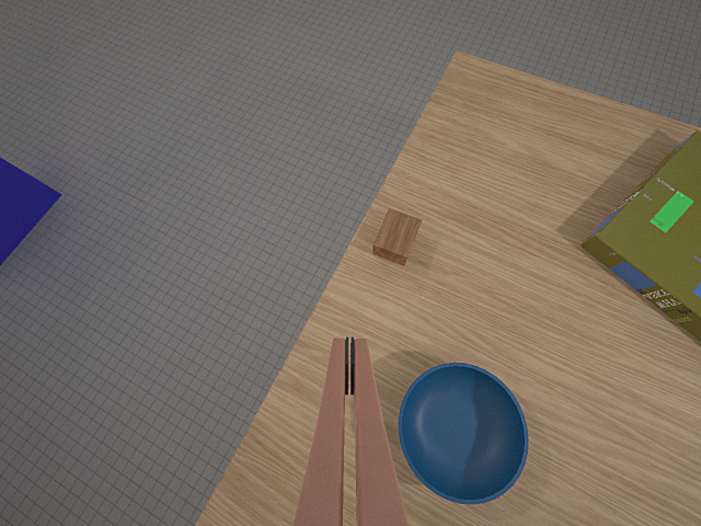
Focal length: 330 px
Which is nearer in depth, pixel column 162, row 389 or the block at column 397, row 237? The block at column 397, row 237.
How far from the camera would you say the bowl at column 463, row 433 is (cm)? Around 28.4 cm.
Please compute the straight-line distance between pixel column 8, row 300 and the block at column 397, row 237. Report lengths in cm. Around 132.2 cm.
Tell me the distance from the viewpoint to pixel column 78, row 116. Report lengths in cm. Around 126.1 cm.
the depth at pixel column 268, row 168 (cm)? Around 114.7 cm.
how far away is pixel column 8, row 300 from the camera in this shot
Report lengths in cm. Around 103.2 cm.
